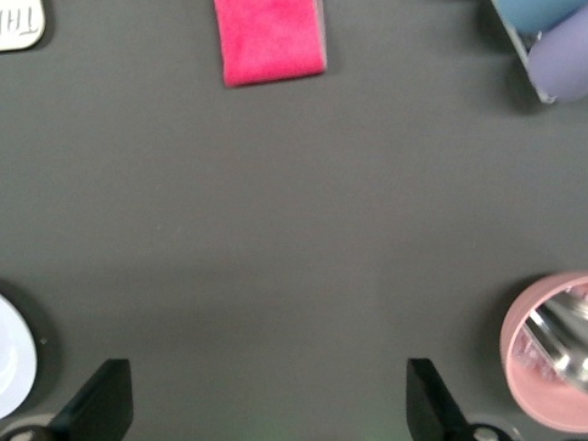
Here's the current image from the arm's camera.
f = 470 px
the point at [3, 272] distance from viewpoint - 63.2 cm.
est. distance the point at [269, 422] to the point at [174, 252] - 27.9 cm.
the point at [269, 422] depth estimate - 67.2 cm.
range the point at [435, 133] to the point at [49, 64] - 47.6 cm.
the point at [435, 133] depth estimate - 56.7 cm.
the point at [264, 273] depth (from camera) - 61.9 cm.
